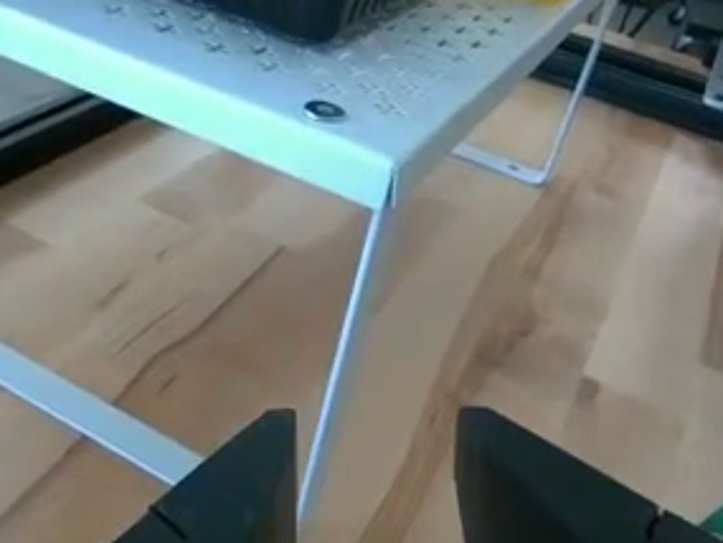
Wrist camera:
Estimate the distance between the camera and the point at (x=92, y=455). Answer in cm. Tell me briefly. Close to 25.9 centimeters.
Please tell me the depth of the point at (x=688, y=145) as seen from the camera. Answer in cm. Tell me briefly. The camera is 57.3 centimeters from the point at (x=688, y=145).
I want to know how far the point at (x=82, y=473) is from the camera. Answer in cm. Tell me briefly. I'd estimate 25.3 centimeters.
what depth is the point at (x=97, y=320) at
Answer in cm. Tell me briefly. The point at (x=97, y=320) sits about 31.3 centimeters away.
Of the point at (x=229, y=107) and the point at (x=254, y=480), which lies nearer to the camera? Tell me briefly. The closer one is the point at (x=254, y=480).
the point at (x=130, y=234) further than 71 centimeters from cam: nope
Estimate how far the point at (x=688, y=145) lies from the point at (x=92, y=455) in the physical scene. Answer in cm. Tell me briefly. Looks like 46.2 centimeters.
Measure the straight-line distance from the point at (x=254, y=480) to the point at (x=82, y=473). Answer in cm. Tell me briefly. The distance is about 19.5 centimeters.
